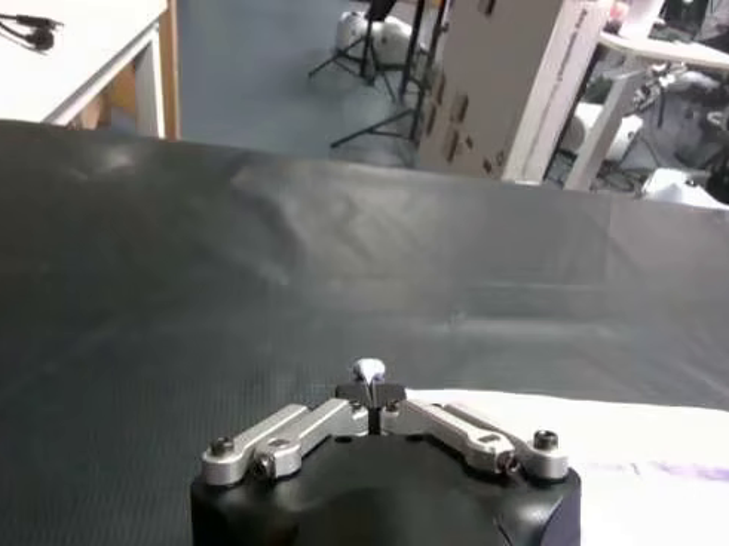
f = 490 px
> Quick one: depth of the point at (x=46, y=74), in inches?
18.9 inches
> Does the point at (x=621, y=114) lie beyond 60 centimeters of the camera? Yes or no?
yes
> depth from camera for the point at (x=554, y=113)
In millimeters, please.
1144 millimeters
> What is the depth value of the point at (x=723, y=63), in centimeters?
118.4 centimeters
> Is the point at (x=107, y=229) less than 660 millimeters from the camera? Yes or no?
yes
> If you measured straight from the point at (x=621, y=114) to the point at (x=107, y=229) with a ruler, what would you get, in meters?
1.447 meters
